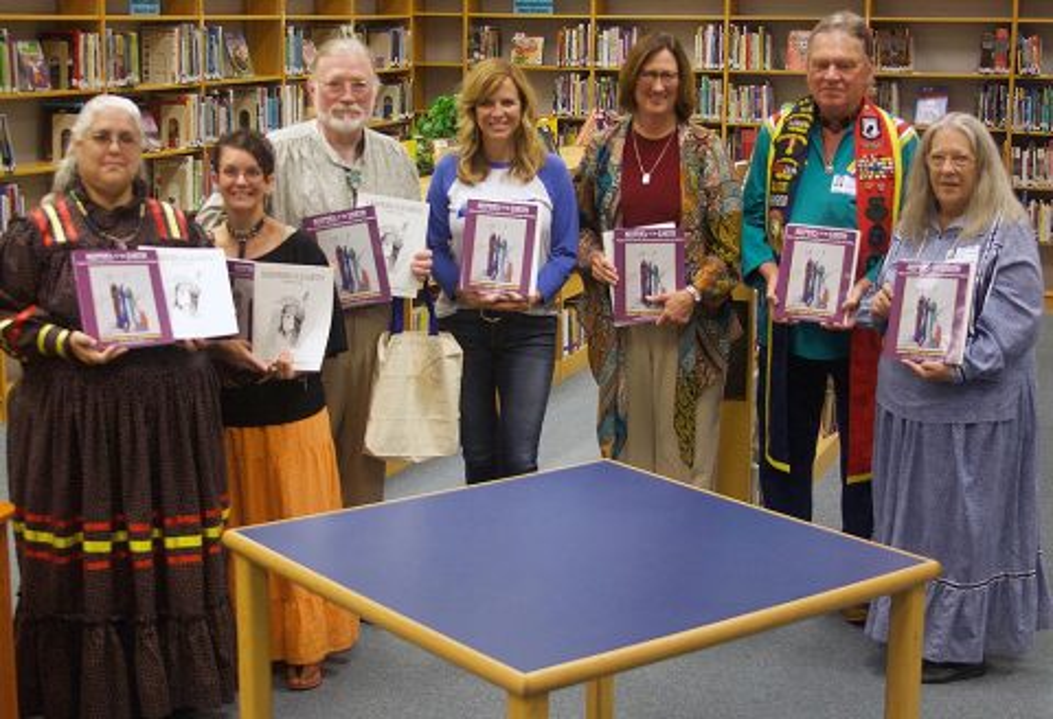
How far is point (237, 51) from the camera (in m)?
8.89
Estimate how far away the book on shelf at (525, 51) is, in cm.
1095.3
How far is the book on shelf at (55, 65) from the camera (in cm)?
739.1
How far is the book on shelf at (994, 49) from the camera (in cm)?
975.8
